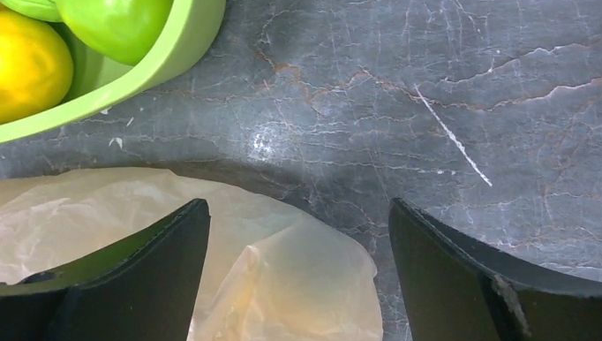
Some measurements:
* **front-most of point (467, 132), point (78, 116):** Point (78, 116)
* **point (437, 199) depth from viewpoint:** 217 mm
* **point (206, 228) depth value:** 144 mm
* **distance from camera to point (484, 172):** 208 mm
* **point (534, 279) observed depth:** 71 mm
